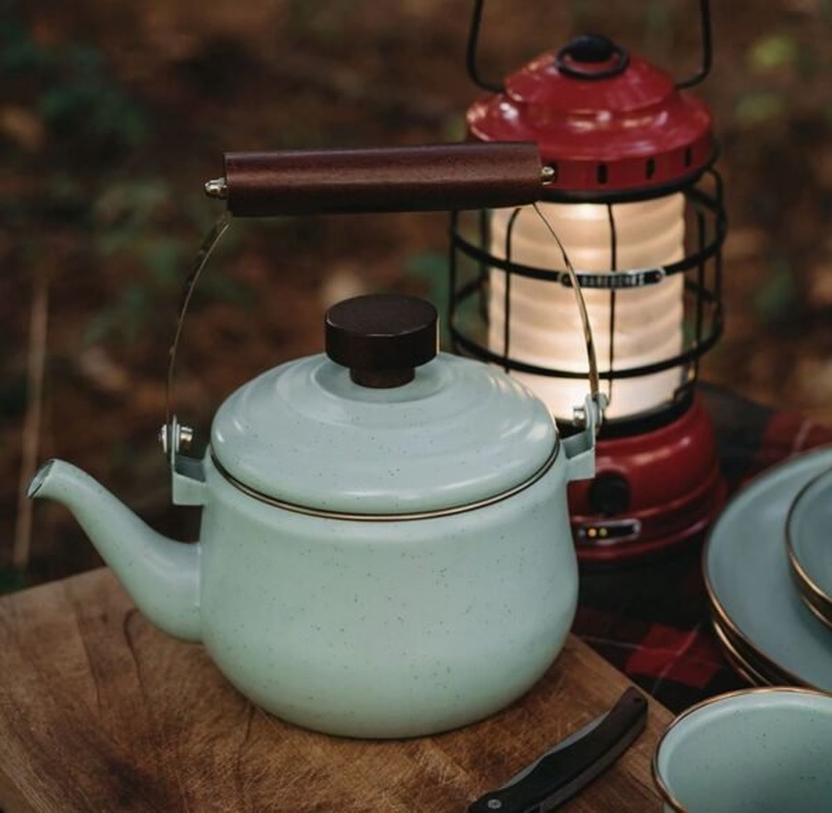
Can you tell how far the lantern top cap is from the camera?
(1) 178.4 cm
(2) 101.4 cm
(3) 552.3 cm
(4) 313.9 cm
2
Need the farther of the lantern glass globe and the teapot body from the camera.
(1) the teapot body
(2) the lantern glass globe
2
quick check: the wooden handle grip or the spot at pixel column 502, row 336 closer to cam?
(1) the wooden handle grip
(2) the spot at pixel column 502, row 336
1
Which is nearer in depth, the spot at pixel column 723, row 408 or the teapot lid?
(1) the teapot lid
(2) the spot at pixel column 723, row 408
1
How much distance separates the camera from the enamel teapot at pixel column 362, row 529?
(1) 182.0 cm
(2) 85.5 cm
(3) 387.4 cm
2
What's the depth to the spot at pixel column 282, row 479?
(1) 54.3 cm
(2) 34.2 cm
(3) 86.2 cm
3
